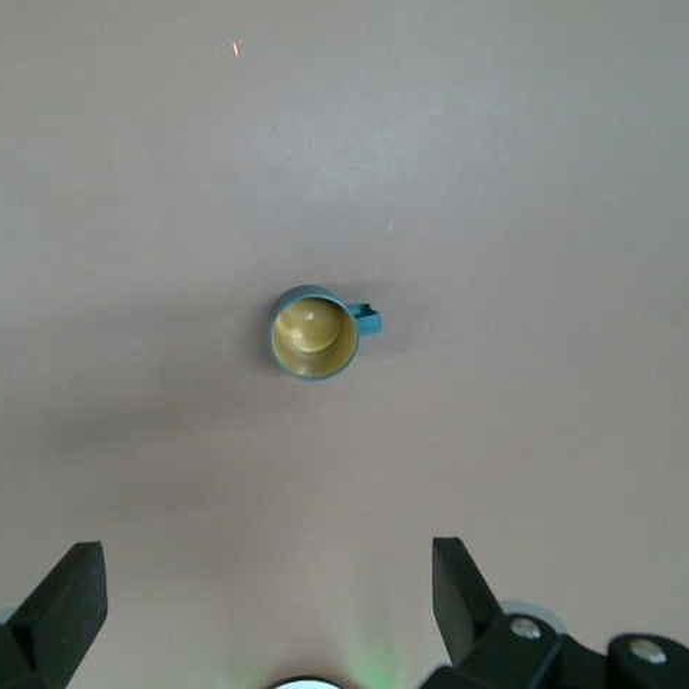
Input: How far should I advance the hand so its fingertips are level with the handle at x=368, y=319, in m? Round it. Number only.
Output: 0.37
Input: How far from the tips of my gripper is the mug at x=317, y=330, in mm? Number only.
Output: 446
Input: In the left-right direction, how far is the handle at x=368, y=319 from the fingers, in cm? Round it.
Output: right by 7
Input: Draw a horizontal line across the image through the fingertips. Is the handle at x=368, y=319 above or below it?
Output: above
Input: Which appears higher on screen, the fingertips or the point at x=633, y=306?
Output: the point at x=633, y=306
